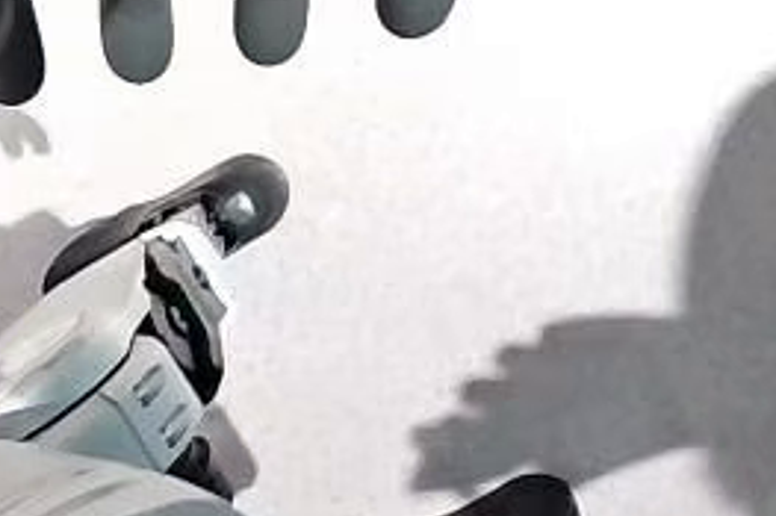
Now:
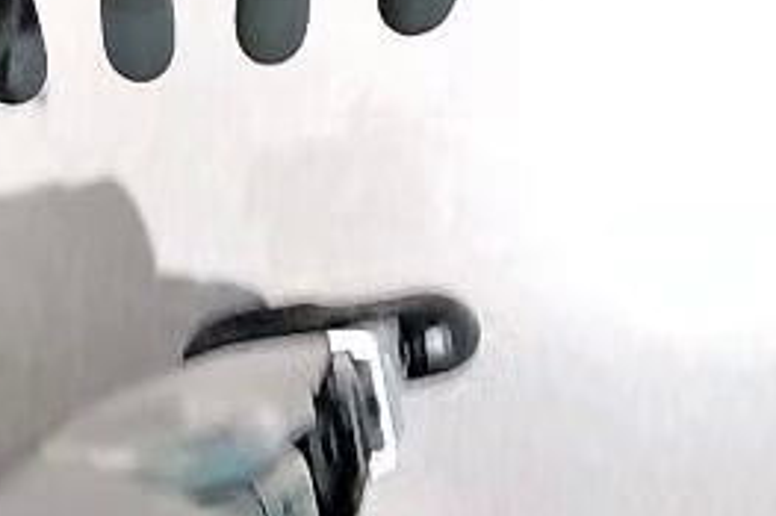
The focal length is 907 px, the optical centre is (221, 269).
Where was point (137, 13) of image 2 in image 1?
on the gripper
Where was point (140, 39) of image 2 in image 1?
on the gripper
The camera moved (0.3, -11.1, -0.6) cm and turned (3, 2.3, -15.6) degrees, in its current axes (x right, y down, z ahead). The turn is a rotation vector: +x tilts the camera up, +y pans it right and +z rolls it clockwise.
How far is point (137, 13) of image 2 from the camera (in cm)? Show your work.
Match in image 1: it moves with the camera, so can't triangulate
Depth by eye ≈ 16.4 cm
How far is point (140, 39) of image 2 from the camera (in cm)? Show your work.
Match in image 1: it moves with the camera, so can't triangulate
Depth by eye ≈ 16.8 cm
